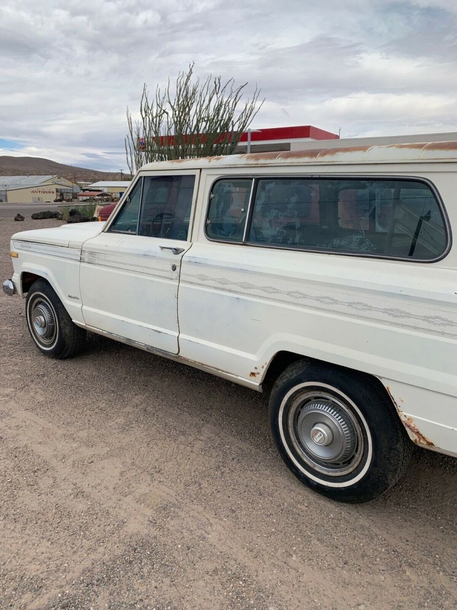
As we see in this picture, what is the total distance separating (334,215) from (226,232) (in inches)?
31.9

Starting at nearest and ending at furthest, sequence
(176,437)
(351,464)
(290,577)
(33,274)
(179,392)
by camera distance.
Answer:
(290,577), (351,464), (176,437), (179,392), (33,274)

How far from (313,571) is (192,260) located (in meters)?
1.96

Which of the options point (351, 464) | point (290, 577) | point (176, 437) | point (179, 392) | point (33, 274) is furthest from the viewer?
point (33, 274)

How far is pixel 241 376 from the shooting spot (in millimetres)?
2926

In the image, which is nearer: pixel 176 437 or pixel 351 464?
pixel 351 464

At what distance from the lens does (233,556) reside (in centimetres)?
222

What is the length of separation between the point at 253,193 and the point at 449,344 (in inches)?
60.6

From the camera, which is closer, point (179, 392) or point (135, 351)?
point (179, 392)

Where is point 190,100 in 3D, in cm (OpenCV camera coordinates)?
(-100, -531, 1152)

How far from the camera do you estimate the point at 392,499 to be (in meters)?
2.69

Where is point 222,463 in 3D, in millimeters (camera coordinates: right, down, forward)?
(-43, 1066, 2969)

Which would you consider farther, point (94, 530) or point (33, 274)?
point (33, 274)

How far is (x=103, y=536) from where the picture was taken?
2.33 metres

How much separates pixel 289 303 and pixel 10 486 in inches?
79.6

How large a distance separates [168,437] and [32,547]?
1164 mm

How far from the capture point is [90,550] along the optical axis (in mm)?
2238

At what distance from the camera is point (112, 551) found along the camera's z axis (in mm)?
2236

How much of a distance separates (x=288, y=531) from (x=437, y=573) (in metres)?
0.74

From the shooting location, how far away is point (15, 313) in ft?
20.3

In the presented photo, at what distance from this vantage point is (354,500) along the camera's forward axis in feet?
8.39

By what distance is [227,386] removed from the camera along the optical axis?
4078 millimetres

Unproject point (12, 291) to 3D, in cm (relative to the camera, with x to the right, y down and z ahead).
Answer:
(-235, -15, 480)
